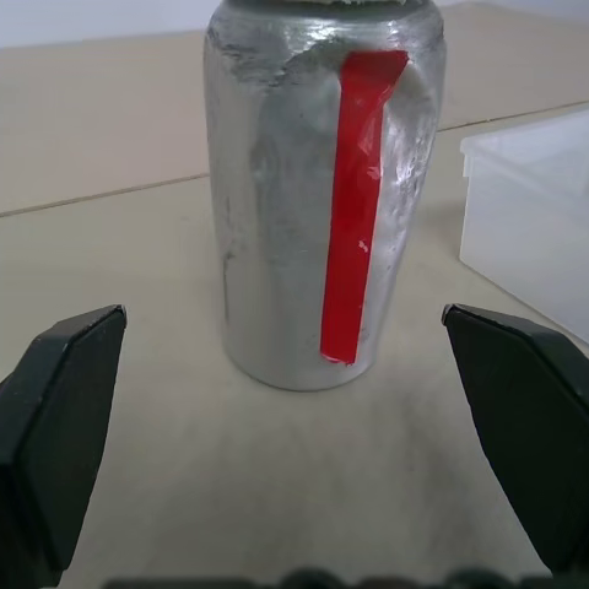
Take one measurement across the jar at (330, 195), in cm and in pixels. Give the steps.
True size ≈ 5.0 cm
Edge pixels: (211, 195), (419, 195)
Size in the image = 419 - 211 = 208 px
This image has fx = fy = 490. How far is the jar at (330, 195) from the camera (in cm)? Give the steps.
Depth = focal length × true size / size in the image = 490 × 5.0 / 208 = 11.8 cm
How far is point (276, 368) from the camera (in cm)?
14.0
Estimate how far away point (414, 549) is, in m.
0.107
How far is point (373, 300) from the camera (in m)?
0.129
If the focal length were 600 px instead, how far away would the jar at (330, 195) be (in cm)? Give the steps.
Depth = focal length × true size / size in the image = 600 × 5.0 / 208 = 14.4 cm
